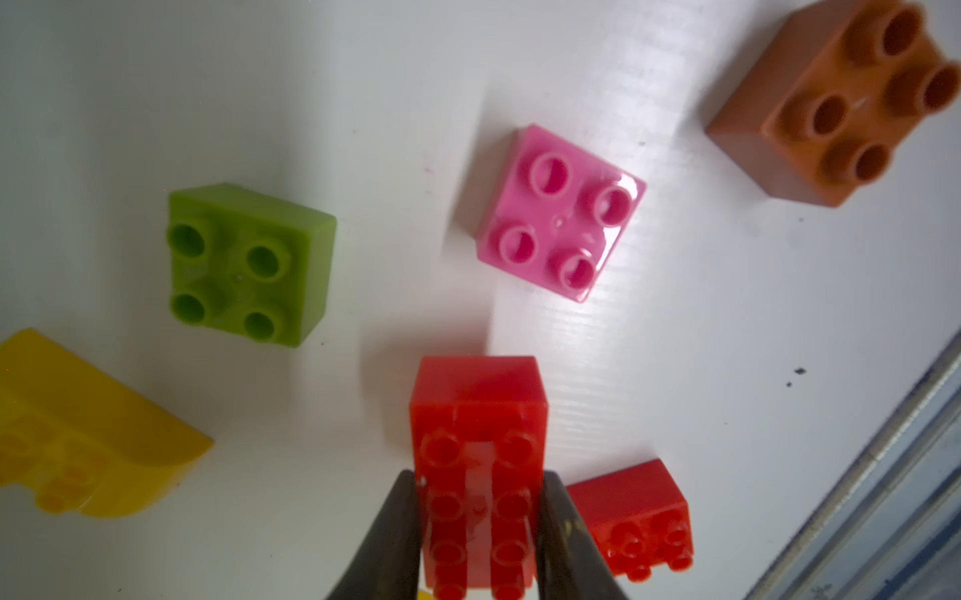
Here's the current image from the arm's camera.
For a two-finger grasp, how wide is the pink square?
33 millimetres

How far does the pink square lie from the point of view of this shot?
83 millimetres

